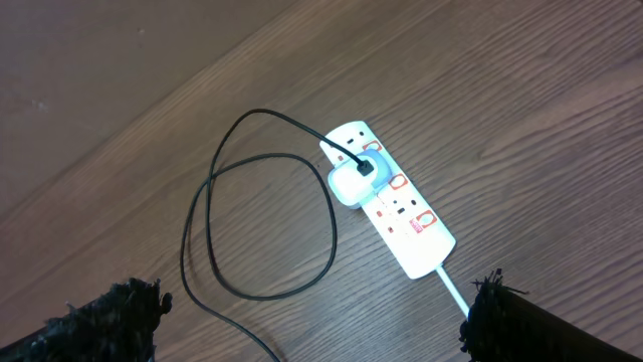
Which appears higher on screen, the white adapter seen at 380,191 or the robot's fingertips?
the white adapter seen at 380,191
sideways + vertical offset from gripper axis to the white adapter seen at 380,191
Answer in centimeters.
7.1 cm right, then 10.1 cm down
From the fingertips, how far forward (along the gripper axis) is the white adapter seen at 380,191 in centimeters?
27.1 cm
